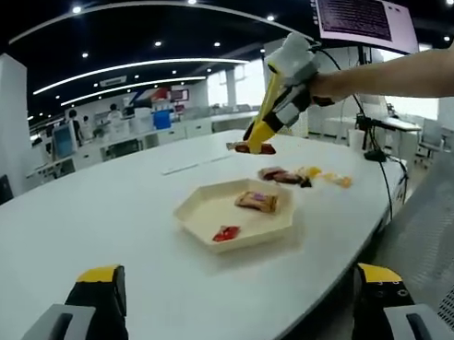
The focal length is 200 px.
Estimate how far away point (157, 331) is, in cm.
15.0
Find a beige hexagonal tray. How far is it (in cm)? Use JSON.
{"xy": [203, 214], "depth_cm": 36.5}
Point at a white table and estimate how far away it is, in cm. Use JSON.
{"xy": [74, 227], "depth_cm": 33.6}
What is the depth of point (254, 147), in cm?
30.8
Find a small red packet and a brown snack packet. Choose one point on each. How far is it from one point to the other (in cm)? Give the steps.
Small red packet: at (227, 233), depth ~ 29.7 cm
Brown snack packet: at (255, 201), depth ~ 36.7 cm
Difference in the image plane ~ 6.6 cm
Depth difference = 36.7 - 29.7 = 7.0 cm
Distance = sqrt(difference in the image plane**2 + depth difference**2) = sqrt(6.6**2 + 7.0**2) = 9.6 cm
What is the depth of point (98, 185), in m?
0.587
